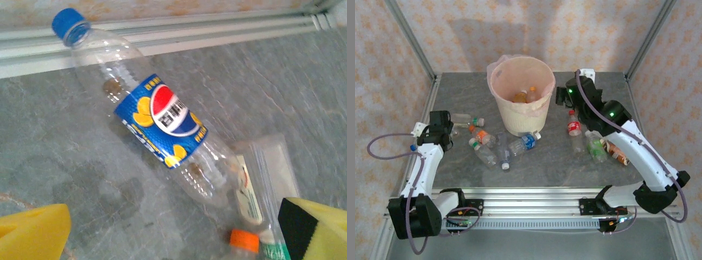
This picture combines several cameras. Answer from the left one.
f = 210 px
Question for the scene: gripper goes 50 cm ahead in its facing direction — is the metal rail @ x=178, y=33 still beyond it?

no

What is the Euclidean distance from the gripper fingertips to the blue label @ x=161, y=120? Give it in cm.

10.4 cm

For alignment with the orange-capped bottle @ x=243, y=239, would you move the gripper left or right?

right

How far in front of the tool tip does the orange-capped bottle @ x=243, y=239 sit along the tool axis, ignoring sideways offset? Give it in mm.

87 mm

